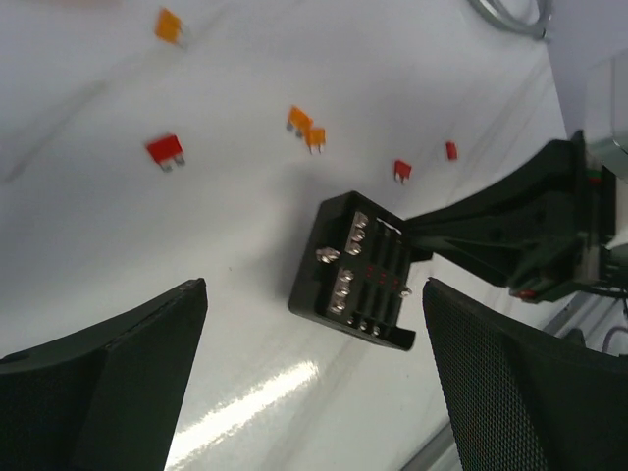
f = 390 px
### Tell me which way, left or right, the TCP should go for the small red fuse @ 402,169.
right

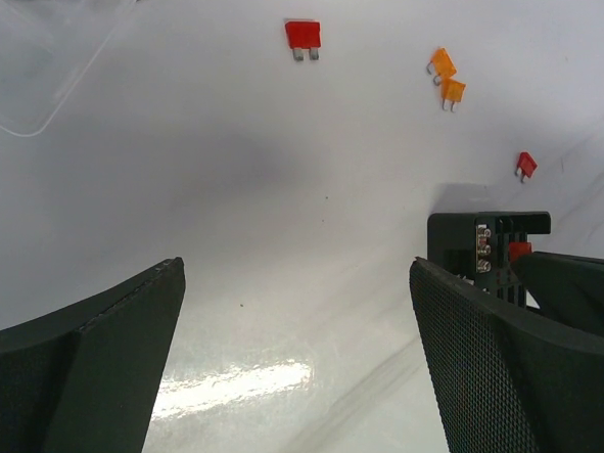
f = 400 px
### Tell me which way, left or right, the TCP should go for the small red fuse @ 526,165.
right

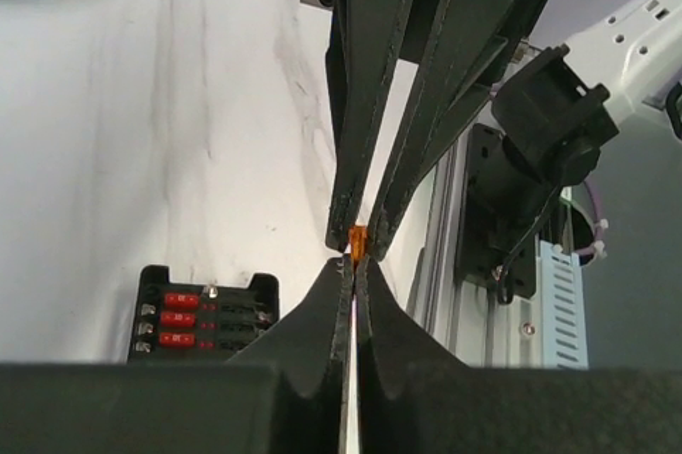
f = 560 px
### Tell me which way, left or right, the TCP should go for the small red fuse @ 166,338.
left

